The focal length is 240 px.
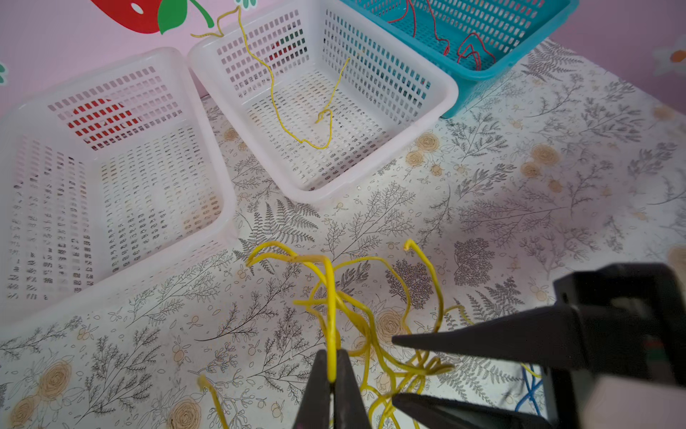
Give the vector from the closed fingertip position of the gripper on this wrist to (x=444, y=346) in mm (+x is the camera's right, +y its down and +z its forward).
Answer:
(54, 3, 20)

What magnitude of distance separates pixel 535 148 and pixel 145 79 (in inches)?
25.55

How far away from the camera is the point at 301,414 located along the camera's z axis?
64 millimetres

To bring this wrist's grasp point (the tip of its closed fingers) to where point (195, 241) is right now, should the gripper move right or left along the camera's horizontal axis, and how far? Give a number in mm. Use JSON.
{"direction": "left", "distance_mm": 141}

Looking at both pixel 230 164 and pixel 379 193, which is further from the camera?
pixel 230 164

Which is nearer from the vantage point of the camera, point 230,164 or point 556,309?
point 556,309

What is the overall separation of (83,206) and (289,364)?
395 mm

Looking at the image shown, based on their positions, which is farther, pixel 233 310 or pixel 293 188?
pixel 233 310

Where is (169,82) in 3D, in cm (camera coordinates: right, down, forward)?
(-28.1, -22.9, 41.2)

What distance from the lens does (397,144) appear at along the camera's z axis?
0.278 m

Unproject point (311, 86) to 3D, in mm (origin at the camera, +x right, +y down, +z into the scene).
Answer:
(-44, -258, 476)

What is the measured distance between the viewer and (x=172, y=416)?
278 mm

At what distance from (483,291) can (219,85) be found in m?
0.513

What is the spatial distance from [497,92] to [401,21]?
272 mm

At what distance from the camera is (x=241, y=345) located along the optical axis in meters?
0.303

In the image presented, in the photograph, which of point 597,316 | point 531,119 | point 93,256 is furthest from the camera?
point 531,119

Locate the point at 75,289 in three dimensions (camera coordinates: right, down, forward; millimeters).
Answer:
(-331, 75, 307)

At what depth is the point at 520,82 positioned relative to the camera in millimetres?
451

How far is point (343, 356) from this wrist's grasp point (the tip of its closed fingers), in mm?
10

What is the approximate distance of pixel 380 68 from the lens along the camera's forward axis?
385 millimetres

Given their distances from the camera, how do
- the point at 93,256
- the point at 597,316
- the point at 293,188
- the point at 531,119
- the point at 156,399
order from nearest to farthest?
the point at 597,316
the point at 293,188
the point at 156,399
the point at 93,256
the point at 531,119

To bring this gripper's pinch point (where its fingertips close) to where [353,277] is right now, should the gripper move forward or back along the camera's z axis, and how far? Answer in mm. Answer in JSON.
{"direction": "forward", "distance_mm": 233}

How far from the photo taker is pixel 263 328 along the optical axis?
0.310 metres

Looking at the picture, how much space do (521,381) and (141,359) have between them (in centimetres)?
45.7

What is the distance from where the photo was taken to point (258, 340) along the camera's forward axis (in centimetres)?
30.4

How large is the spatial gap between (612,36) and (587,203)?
37.7 cm

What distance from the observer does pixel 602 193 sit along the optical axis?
352 mm
